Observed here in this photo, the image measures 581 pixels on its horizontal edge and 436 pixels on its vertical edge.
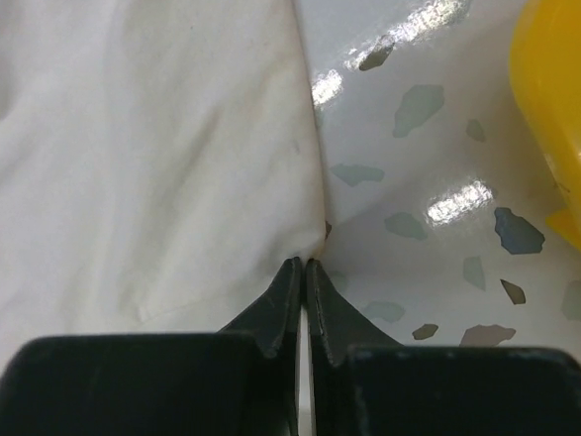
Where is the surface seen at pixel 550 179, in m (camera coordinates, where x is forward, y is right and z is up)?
(0.125, 0.087, 0.013)

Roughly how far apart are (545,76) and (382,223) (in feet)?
0.265

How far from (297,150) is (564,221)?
0.086 m

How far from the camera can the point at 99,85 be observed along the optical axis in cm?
14.9

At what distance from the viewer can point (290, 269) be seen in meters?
0.132

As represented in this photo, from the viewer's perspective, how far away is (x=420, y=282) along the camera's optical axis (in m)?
0.146

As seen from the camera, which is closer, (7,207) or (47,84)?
(47,84)

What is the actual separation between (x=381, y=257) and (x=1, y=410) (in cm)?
12.8

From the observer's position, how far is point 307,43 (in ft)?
0.423

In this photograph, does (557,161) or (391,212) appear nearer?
(557,161)

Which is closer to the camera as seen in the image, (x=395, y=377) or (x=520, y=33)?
(x=395, y=377)

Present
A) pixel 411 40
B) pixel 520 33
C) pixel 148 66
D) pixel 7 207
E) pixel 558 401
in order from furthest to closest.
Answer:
pixel 7 207, pixel 148 66, pixel 411 40, pixel 520 33, pixel 558 401

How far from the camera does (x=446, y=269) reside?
14.2cm

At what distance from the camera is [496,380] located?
0.031m

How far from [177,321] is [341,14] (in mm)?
134

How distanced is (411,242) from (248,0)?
0.100 meters

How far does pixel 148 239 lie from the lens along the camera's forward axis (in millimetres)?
160

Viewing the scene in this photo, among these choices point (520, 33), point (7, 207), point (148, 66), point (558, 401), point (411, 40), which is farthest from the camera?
point (7, 207)

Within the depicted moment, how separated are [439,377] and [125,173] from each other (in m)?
0.149

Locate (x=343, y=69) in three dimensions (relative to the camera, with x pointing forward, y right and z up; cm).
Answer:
(12.9, 1.8, 4.9)

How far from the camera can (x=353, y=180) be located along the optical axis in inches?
5.50

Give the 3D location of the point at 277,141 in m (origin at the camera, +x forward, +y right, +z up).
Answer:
(0.139, -0.004, 0.027)

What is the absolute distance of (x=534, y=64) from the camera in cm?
6.8
